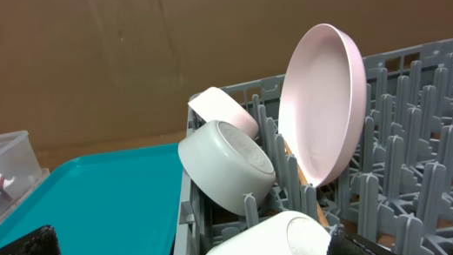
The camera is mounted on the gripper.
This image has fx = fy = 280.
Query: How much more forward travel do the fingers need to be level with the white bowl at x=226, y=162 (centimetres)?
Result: Around 17 cm.
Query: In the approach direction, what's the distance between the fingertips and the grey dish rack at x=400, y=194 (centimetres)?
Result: Around 19 cm.
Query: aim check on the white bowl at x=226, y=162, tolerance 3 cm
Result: No.
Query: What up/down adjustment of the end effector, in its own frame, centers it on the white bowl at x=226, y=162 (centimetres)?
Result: Down by 6 cm.
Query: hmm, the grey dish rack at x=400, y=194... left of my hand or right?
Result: Right.
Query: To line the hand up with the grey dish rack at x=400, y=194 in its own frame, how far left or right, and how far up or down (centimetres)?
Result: Right by 23 cm, down by 12 cm.
